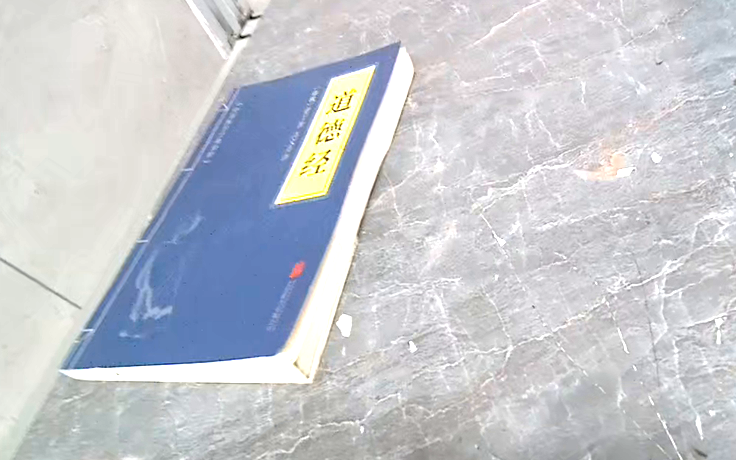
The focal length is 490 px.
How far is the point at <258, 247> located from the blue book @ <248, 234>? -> Around 1.5cm
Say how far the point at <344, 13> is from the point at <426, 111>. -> Around 17.5cm
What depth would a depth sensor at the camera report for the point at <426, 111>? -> Around 28.5cm
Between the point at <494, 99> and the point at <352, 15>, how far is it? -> Around 19.0cm
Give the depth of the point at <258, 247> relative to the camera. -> Around 25.0cm
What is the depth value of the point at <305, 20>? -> Around 44.8cm
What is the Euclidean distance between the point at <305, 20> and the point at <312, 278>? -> Around 29.5cm
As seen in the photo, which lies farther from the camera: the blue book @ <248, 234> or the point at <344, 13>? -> The point at <344, 13>
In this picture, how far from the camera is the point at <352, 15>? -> Around 41.4cm
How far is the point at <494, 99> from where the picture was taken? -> Around 26.3cm
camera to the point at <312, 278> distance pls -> Around 21.4cm
